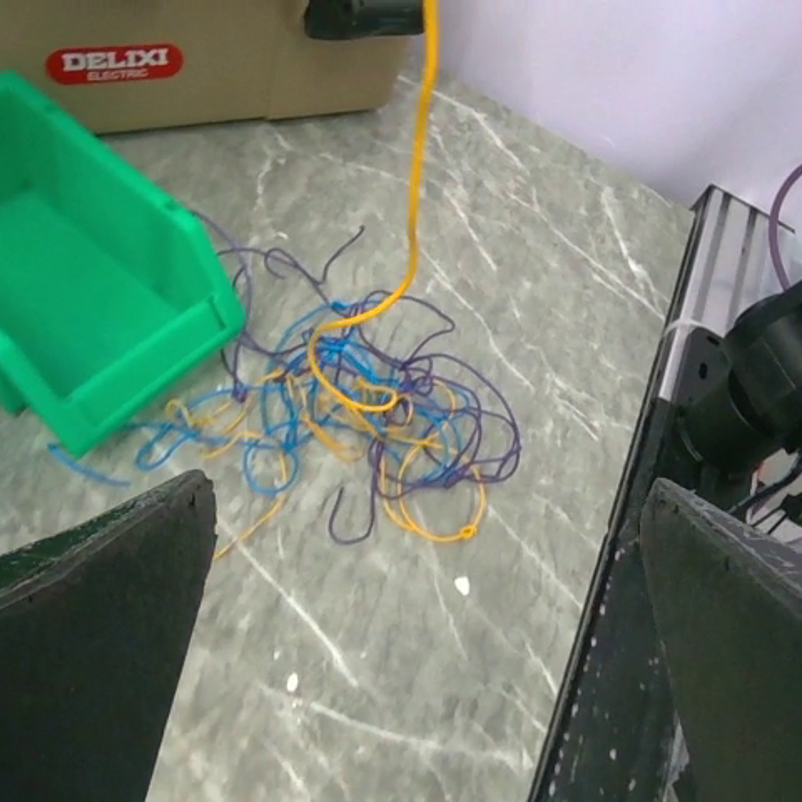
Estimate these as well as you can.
Quick question: if the gripper goes left, does it move away from the green bin at (4, 226)?
No
Would the gripper's fingertips be past the green bin at (4, 226) after a 40 centimetres push forward?
Yes
